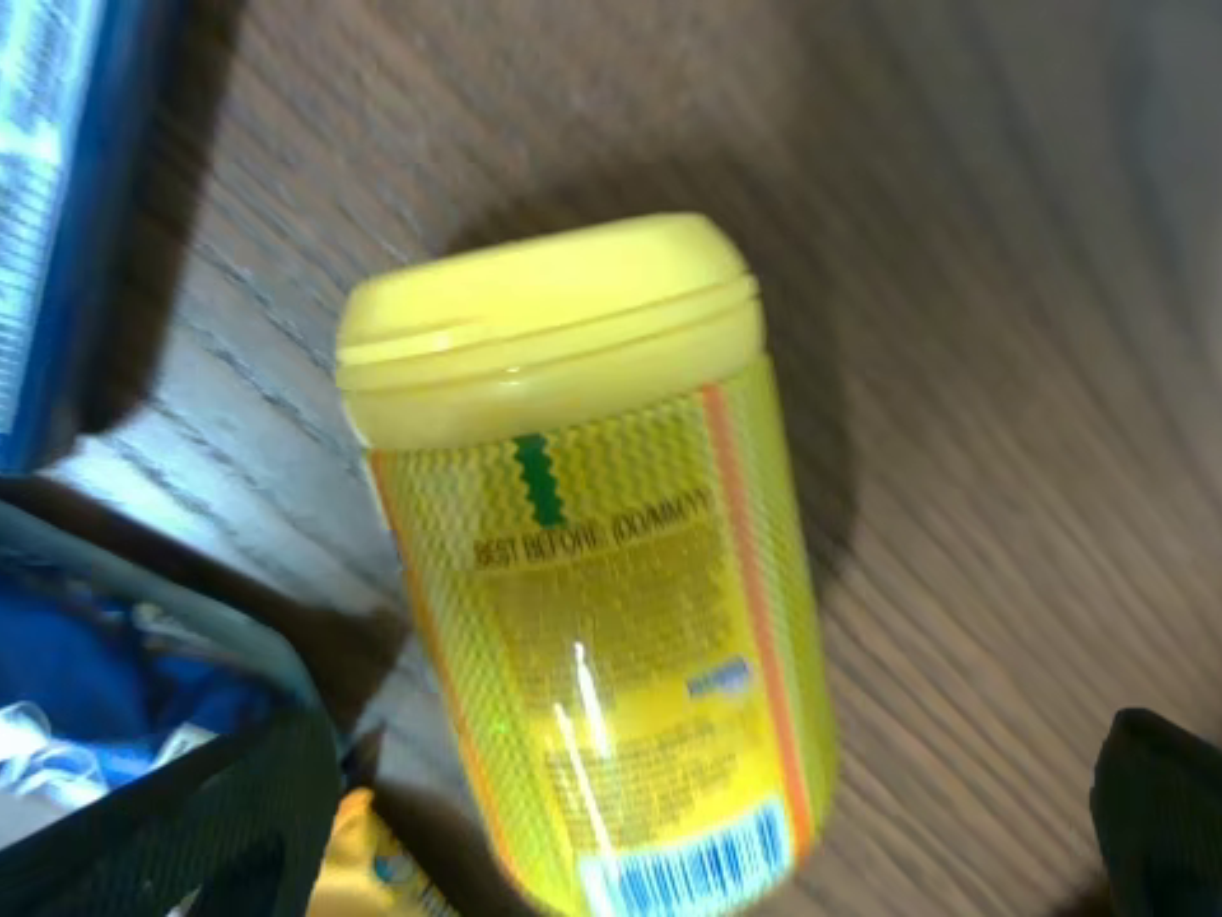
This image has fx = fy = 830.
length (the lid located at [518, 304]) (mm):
49
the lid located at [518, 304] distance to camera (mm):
91
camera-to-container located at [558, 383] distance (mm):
91
